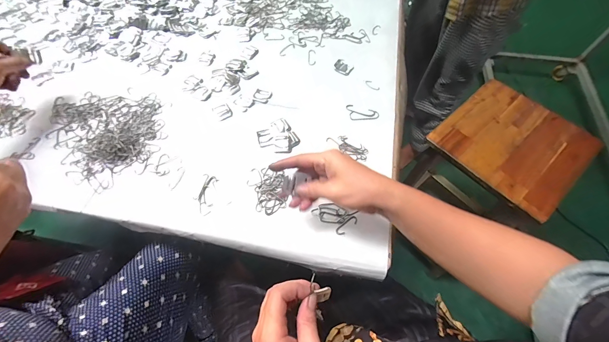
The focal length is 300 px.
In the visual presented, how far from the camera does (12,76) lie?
483 millimetres

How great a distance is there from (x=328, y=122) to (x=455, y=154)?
0.35 m

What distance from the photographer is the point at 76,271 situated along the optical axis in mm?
598

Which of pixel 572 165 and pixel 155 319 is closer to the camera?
pixel 155 319

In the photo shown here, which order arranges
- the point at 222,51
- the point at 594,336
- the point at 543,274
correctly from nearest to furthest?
the point at 594,336, the point at 543,274, the point at 222,51

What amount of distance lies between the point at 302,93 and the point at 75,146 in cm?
40.8

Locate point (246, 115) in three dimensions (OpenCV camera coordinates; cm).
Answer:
(-10.6, -10.0, 53.8)

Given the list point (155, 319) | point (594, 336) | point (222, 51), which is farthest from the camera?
point (222, 51)

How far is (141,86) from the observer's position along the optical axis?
0.57 m

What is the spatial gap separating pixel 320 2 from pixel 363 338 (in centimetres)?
69.2

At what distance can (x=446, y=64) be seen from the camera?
2.986ft

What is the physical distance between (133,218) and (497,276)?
47.7 cm

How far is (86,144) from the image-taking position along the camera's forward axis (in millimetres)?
502

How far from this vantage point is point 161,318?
0.48 metres

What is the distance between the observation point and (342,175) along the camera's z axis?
0.33m

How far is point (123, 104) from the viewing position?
1.812 ft

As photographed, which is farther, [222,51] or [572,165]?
[572,165]

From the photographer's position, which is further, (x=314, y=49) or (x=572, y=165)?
(x=572, y=165)

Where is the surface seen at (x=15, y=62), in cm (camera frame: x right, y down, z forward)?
(-46.0, -17.2, 46.6)

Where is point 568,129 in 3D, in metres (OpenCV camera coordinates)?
(0.626, -0.099, 0.714)

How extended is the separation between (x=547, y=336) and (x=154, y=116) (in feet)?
2.01

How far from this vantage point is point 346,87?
1.872ft

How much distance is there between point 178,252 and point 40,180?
0.825 ft
